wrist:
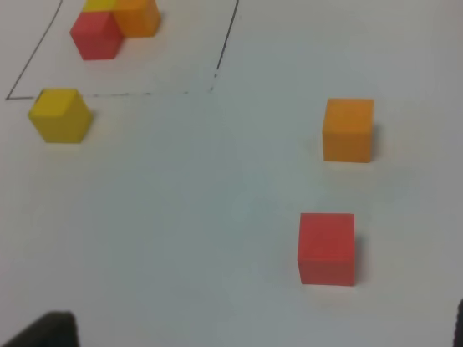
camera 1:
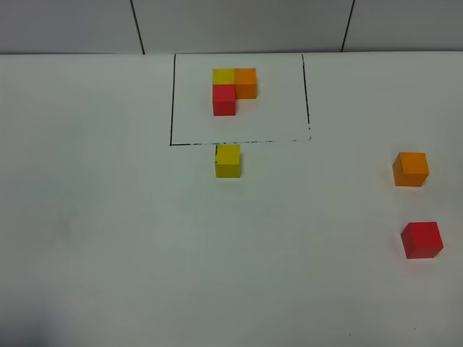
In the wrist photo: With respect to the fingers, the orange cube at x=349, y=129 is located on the right.
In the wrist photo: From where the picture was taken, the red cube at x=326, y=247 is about fourteen inches away.
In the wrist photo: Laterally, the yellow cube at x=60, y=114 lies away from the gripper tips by seven inches left.
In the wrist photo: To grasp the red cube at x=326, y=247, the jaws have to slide right.
